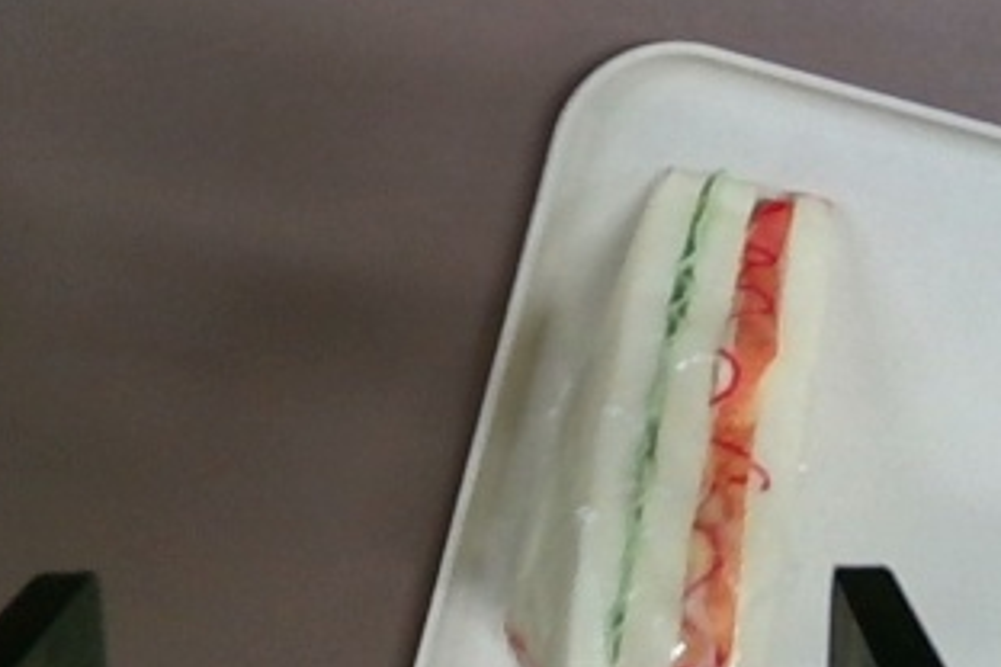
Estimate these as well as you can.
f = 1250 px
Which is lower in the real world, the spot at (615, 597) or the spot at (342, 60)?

spot at (342, 60)

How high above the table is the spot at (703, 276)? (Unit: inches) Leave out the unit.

1.2

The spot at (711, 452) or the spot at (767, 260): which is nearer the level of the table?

spot at (767, 260)

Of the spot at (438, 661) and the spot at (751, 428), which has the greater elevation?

spot at (751, 428)

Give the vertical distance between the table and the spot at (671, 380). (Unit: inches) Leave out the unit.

2.2

